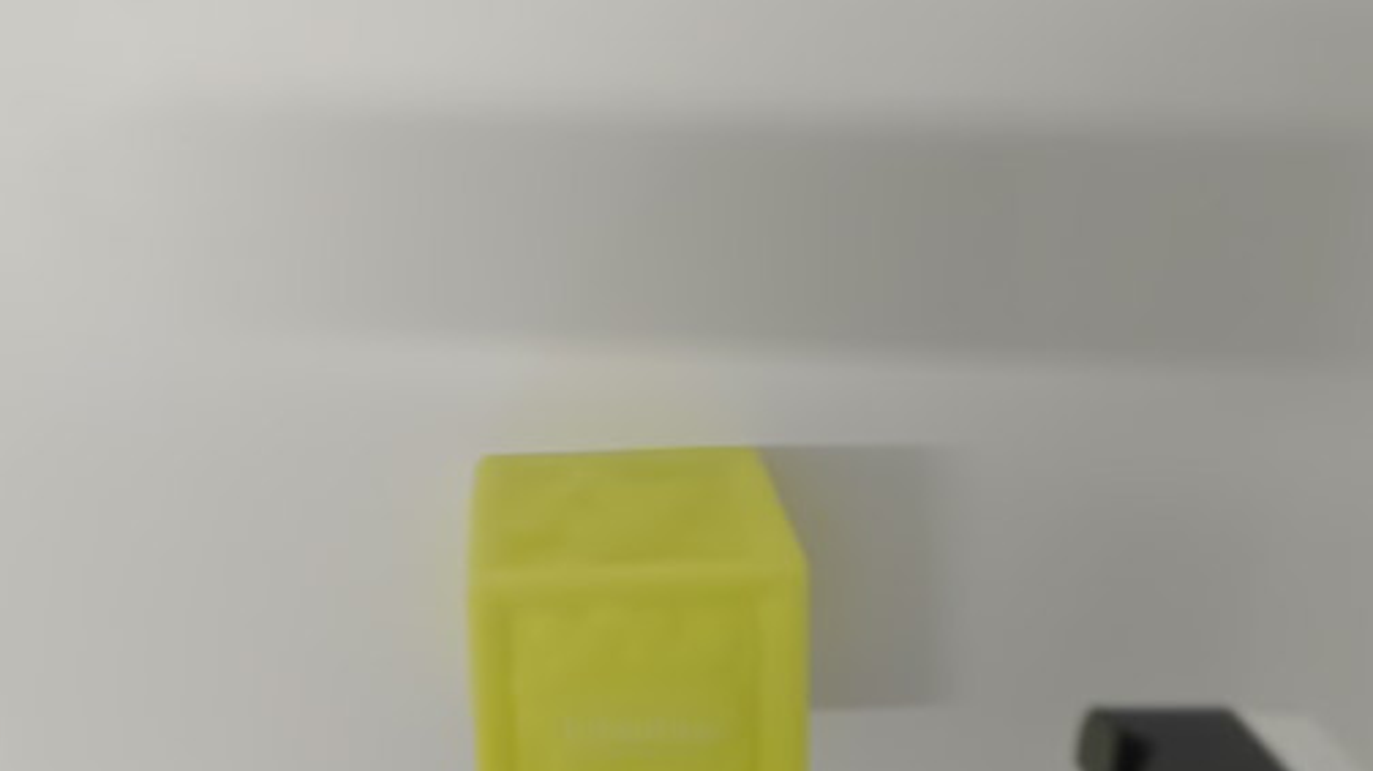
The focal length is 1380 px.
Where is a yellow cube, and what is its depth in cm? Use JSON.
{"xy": [636, 578], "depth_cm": 21.5}
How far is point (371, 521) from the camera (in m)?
0.265
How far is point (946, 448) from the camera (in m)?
0.259
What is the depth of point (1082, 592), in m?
0.266
